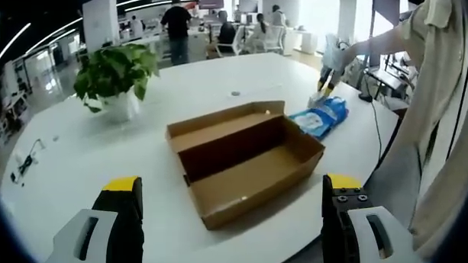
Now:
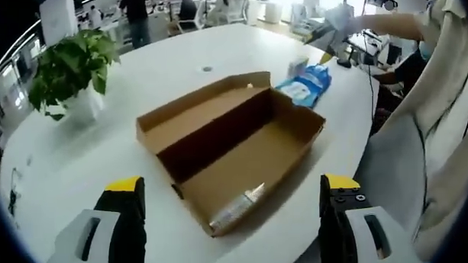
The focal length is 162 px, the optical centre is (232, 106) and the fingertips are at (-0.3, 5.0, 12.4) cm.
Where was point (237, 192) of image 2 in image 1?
[235, 196]
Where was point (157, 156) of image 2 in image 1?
[179, 155]
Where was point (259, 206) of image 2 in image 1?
[252, 212]
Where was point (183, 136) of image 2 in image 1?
[202, 142]
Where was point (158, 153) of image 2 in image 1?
[180, 152]
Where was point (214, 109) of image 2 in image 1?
[233, 127]
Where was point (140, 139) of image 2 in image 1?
[167, 142]
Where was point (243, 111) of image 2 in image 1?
[256, 132]
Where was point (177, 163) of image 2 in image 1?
[193, 164]
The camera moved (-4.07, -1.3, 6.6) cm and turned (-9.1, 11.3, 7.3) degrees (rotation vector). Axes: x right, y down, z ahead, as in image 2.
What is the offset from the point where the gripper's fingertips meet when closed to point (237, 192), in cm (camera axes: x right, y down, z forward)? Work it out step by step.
In image 1: (235, 196)
Lens distortion: too large to triangulate
Depth ≈ 26.8 cm
Right of the camera ≈ 0.8 cm
Down from the camera ≈ 15.8 cm
From the fingertips = (right, down, depth) - fingertips = (0.8, 15.8, 26.8) - (-0.3, 5.0, 12.4) = (1.1, 10.8, 14.4) cm
Would closing now pinch that exact spot? no
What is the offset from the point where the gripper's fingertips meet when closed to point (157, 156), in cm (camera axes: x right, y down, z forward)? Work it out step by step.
In image 1: (179, 155)
Lens distortion: too large to triangulate
Depth ≈ 22.9 cm
Right of the camera ≈ -12.0 cm
Down from the camera ≈ 8.0 cm
From the fingertips = (right, down, depth) - fingertips = (-12.0, 8.0, 22.9) - (-0.3, 5.0, 12.4) = (-11.7, 3.0, 10.5) cm
Would closing now pinch that exact spot? no
